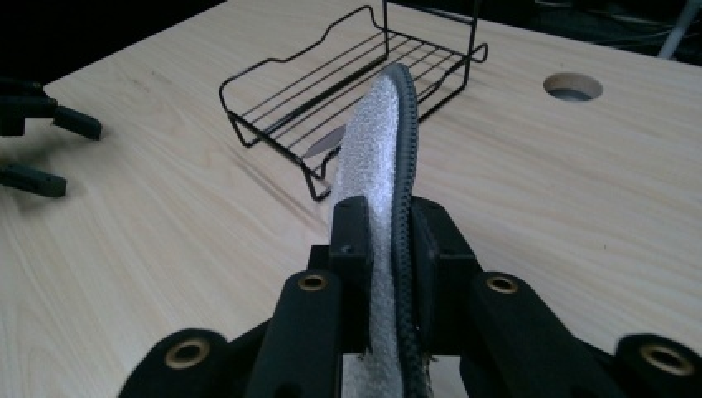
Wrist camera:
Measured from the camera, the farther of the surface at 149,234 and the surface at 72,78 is the surface at 72,78.
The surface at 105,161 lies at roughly 0.358 metres from the camera.
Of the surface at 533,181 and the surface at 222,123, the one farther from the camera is the surface at 222,123.
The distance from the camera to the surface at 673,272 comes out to 0.210 metres.
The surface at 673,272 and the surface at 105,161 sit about 0.467 metres from each other.
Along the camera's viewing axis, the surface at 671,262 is 0.214 metres out.
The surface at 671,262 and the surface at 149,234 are 0.360 metres apart.
